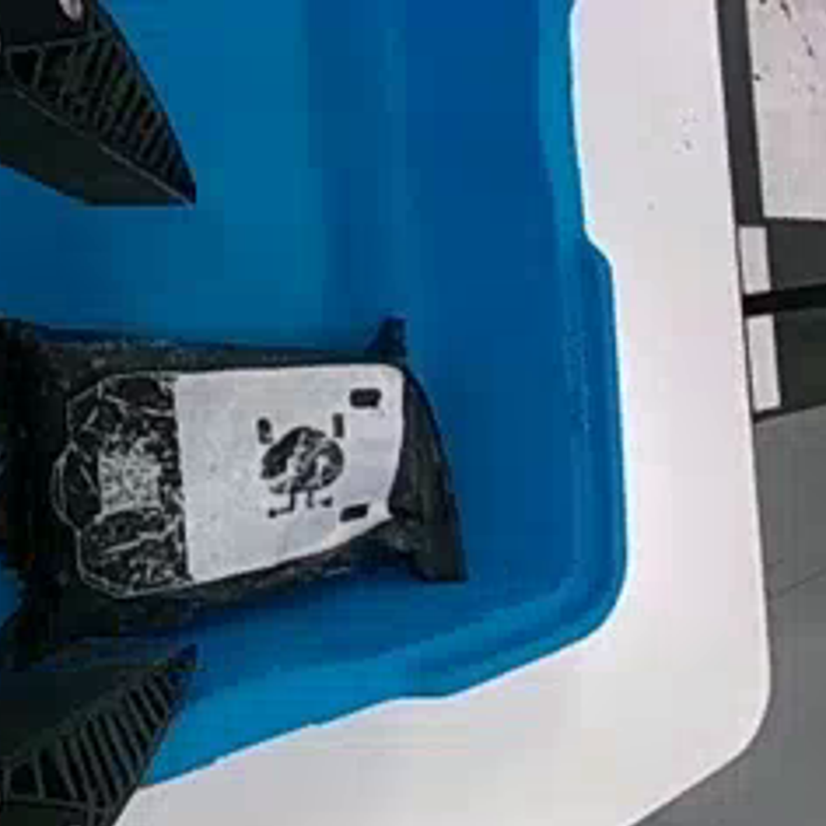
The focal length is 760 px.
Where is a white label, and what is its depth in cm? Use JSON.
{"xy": [288, 432], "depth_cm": 20.7}
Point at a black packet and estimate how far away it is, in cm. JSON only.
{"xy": [218, 474], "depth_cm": 19.7}
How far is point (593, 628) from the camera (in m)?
0.234
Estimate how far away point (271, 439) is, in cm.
20.5
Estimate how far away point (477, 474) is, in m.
0.267
